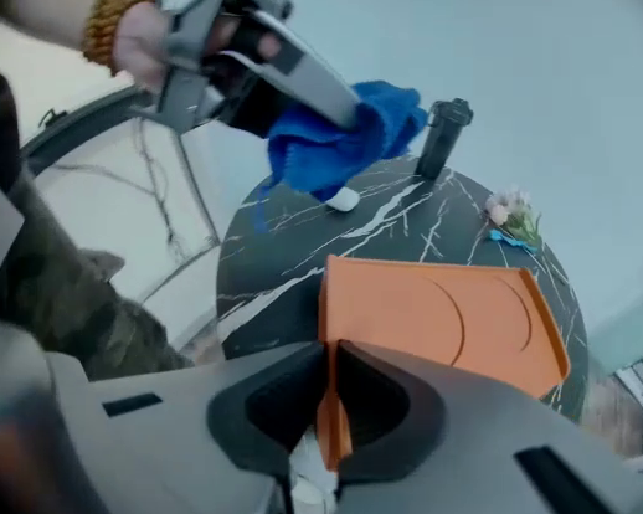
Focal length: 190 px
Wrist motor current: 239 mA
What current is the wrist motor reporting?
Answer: The wrist motor current is 239 mA.
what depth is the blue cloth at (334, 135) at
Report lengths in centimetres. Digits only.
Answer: 11.9
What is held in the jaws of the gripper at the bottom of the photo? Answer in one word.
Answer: Tray
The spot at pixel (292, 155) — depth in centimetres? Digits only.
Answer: 12.7
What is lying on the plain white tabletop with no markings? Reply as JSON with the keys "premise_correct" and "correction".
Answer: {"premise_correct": false, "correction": "The tabletop is dark with white marble-like veins, not plain white."}
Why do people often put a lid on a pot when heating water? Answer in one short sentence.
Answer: A lid keeps heat in, so the water boils faster.
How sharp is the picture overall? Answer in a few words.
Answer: Somewhat soft and blurry
